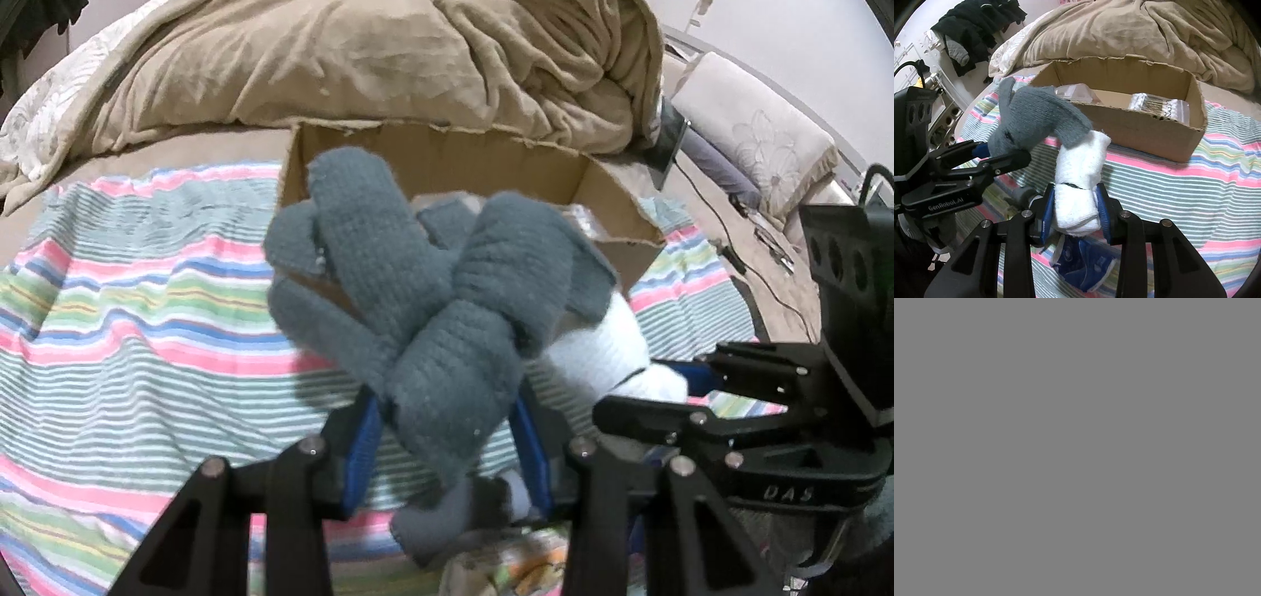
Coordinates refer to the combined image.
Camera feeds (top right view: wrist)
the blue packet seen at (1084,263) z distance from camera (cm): 12
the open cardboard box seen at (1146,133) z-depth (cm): 13
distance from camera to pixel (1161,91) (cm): 18
